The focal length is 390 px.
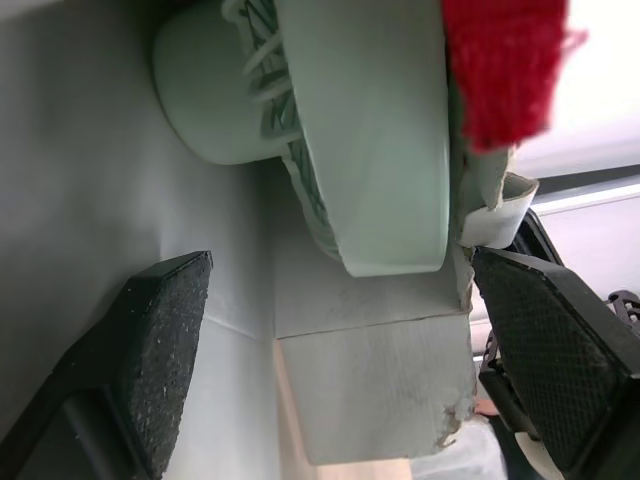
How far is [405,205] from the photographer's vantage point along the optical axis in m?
0.07

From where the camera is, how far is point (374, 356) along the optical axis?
159mm

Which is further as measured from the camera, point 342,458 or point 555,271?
point 342,458

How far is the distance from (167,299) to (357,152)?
1.73 inches

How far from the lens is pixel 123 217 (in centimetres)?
8.9

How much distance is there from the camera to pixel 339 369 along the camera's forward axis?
0.538 feet

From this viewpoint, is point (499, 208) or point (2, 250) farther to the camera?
point (499, 208)

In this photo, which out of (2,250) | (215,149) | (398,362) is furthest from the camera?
(398,362)

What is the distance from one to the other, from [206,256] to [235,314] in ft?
0.16

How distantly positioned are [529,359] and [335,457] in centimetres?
12.9

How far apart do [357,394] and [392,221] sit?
0.11 m

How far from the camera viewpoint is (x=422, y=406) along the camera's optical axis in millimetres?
159

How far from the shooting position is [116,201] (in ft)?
0.29

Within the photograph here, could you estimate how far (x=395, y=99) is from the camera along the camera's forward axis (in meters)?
0.06

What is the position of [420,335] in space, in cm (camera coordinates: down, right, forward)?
(3.8, 3.8, 15.2)

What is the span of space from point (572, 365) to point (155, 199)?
9.7 centimetres

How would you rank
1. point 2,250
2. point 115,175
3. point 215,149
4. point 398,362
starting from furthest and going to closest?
point 398,362 → point 215,149 → point 115,175 → point 2,250

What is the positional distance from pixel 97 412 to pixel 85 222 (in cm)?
3.9

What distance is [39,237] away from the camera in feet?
0.23

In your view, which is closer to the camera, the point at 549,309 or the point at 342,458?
the point at 549,309

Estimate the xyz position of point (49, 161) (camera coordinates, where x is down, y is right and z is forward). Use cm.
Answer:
(-1.4, -5.1, 7.2)

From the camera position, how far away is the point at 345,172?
0.07 m

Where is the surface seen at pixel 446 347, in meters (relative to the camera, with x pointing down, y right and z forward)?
(0.042, 0.048, 0.151)
